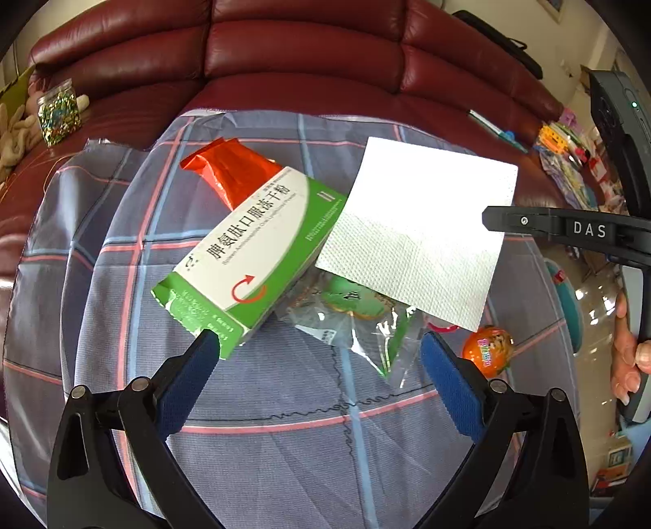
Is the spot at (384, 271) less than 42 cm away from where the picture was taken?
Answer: yes
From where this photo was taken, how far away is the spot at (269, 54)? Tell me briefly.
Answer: The camera is 57.7 cm from the spot at (269, 54).
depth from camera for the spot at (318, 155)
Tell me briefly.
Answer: 29.3 cm, roughly.
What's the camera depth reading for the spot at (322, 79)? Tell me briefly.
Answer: The spot at (322, 79) sits about 63.9 cm away.
